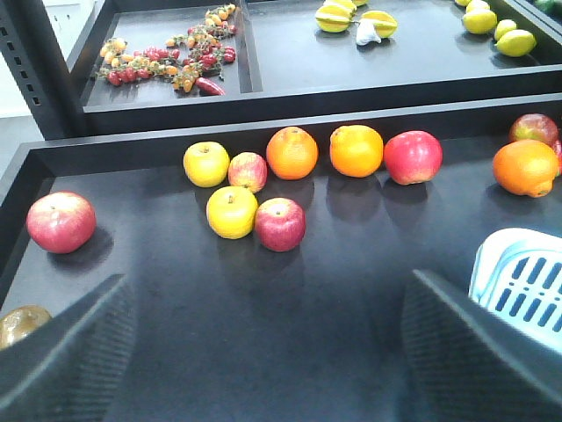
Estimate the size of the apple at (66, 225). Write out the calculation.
Physical span ≈ 9.1 cm
Edge pixels: (39, 199), (84, 243)
Span in pixels = √((84 - 39)² + (243 - 199)²) = 63 px
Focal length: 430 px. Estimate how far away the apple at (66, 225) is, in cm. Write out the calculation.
Distance from the camera = focal length · physical span / span in pixels = 430 · 9.1 / 63 = 62.1 cm
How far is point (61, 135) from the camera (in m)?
0.79
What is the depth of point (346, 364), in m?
0.53
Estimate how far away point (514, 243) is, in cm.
38.4
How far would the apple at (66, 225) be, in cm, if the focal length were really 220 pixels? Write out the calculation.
Distance from the camera = focal length · physical span / span in pixels = 220 · 9.1 / 63 = 31.8 cm
